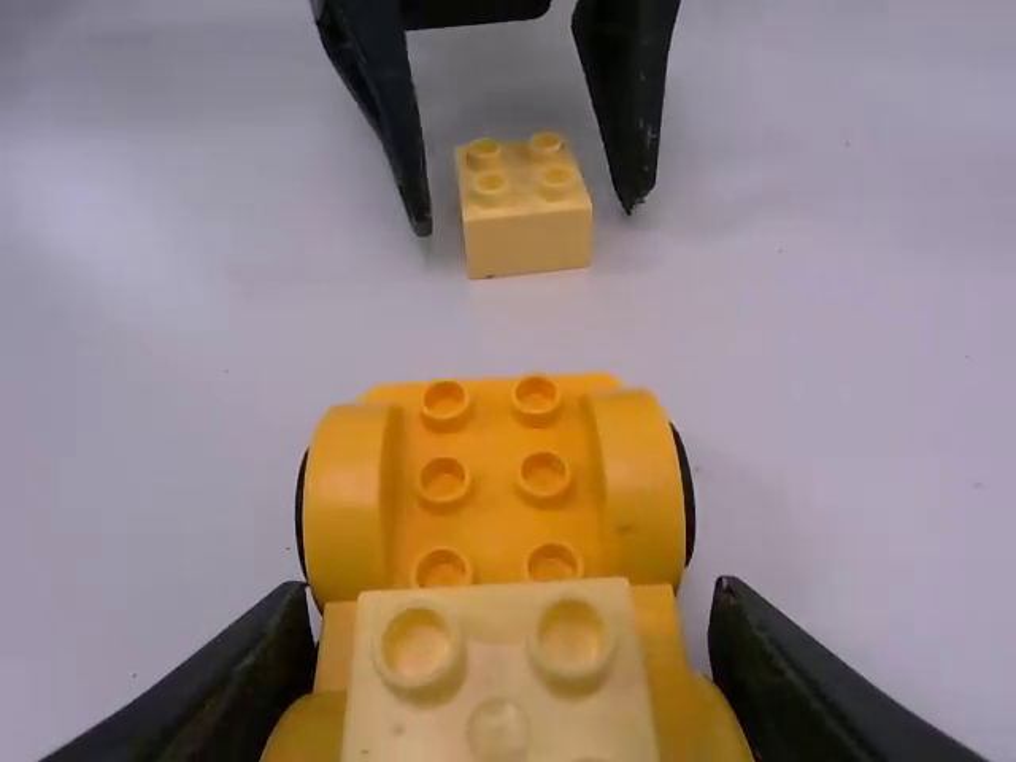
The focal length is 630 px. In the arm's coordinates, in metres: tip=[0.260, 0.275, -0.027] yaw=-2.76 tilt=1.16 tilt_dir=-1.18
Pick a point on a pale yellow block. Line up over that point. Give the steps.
Pale yellow block: pixel (499, 681)
Going straight down, the gripper lands at: (514, 616)
Gap right in the image ≈ -0.001 m
Gap up in the image ≈ -0.016 m
Image right, in the arm's axes = (cos(yaw), sin(yaw)) = (cos(-2.76), sin(-2.76)) = (-0.928, -0.372)
Image up, in the arm's axes = (-sin(yaw), cos(yaw)) = (0.372, -0.928)
Move = gap right × image right + gap up × image up = -0.001 × (-0.928, -0.372) + (-0.016) × (0.372, -0.928) = (-0.005, 0.015) m
Target = tip + move = (0.260, 0.275) + (-0.005, 0.015) = (0.255, 0.290) m
Length of the move = √((-0.005)² + 0.015²) = 0.016 m
Lined up before the move (within 0.02 m)? 0.016 < 0.02, so yes
